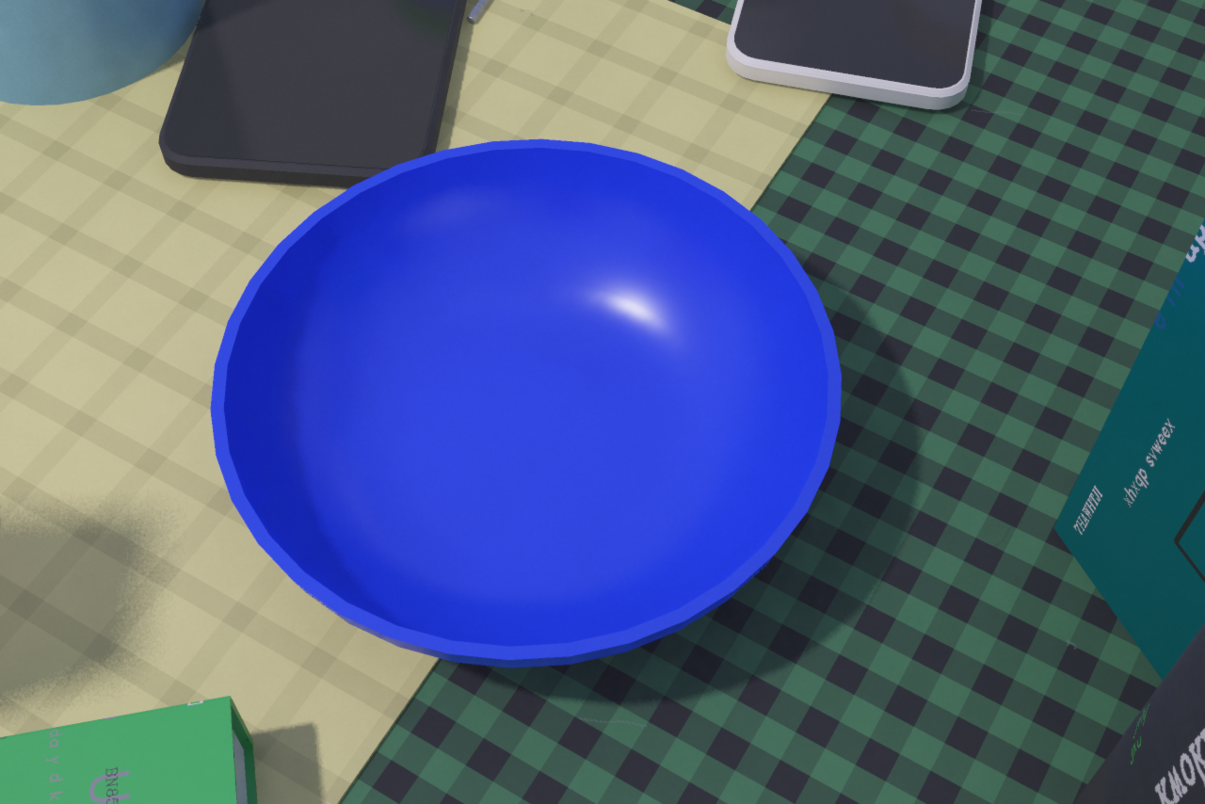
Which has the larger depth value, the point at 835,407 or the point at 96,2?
the point at 96,2
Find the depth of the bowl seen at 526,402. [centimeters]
about 38.9 centimetres
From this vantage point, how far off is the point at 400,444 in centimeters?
about 38.2 centimetres
